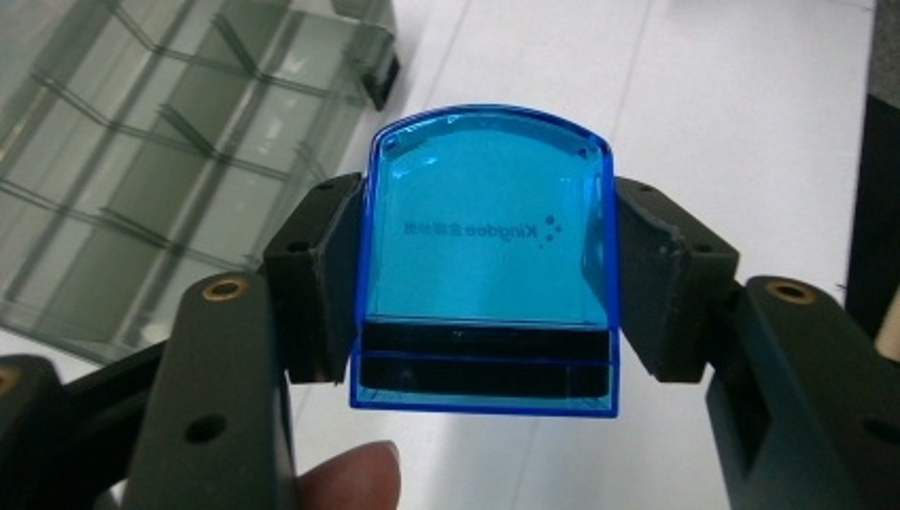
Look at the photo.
open gripper how much for the small translucent blue plastic case at (489, 298)? Measure in cm.
4.8 centimetres.
How far away does the small translucent blue plastic case at (489, 298) sit from the point where this was shot? Measure in cm.
8.5 centimetres.
